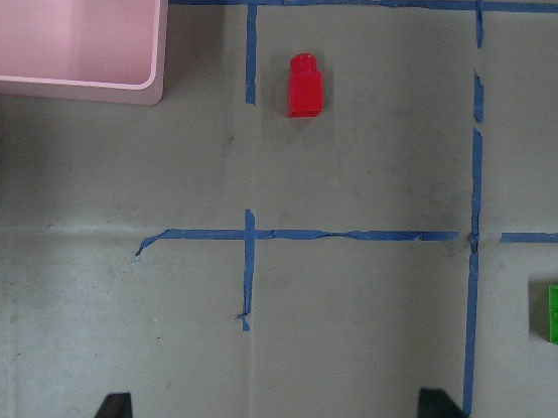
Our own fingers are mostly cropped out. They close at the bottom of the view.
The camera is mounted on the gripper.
Determine the lateral and vertical displacement of the end effector required to align it with the red block in the gripper's own frame. Answer in cm. Answer: 5.4 centimeters right and 17.3 centimeters up, roughly.
If the hand keeps moving straight where it points, how far until the fingertips are level with the red block? Answer in cm. Answer: Something like 31.4 centimeters.
